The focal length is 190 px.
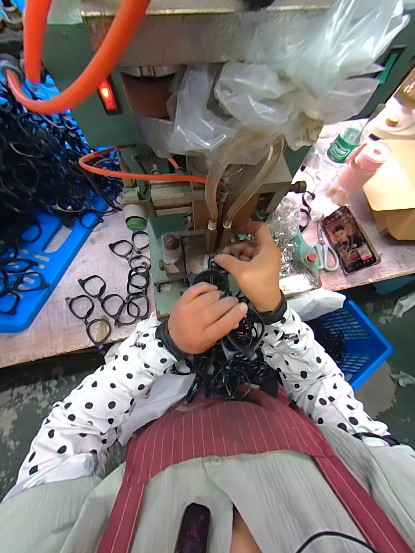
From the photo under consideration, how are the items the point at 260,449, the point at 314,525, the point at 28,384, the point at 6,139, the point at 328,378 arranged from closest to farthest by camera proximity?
the point at 314,525 → the point at 260,449 → the point at 328,378 → the point at 6,139 → the point at 28,384

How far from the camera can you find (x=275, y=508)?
173mm

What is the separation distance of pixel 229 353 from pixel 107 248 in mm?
408

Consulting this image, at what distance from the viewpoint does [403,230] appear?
499mm

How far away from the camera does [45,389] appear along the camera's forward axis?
1.021 m

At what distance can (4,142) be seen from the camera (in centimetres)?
38.6

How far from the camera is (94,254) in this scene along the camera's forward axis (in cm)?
49.1

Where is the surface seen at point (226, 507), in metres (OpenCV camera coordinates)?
(0.017, 0.211, 0.176)

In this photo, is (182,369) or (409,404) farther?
(409,404)

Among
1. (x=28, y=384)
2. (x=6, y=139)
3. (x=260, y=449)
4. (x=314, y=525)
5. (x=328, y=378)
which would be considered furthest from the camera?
(x=28, y=384)

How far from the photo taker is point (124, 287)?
0.463 meters

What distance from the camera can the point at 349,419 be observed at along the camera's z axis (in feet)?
0.765

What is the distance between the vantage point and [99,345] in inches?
16.06

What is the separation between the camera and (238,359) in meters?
0.383

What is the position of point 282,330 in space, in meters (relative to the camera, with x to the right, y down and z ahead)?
(0.101, 0.072, 0.257)

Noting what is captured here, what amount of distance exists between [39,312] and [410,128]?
1.216 meters

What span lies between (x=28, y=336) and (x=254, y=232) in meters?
0.516

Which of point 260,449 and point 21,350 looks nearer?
point 260,449

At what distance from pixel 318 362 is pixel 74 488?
323 millimetres

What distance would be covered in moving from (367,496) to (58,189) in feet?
2.300

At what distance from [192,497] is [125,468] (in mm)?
80

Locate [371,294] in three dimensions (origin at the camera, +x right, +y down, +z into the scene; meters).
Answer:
(1.111, 0.121, 1.304)

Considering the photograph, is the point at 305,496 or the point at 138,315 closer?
the point at 305,496
